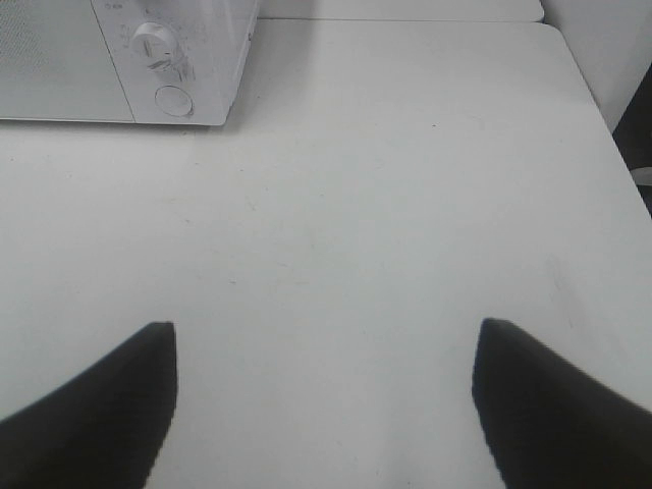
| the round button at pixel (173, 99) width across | 4 cm. |
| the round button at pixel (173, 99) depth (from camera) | 50 cm. |
